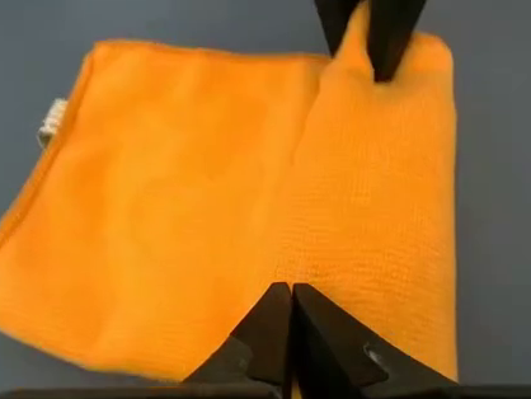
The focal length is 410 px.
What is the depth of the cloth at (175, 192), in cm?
15.7
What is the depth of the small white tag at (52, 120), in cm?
20.5
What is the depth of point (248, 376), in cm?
6.1
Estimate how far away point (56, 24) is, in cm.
24.4
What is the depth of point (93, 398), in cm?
3.5
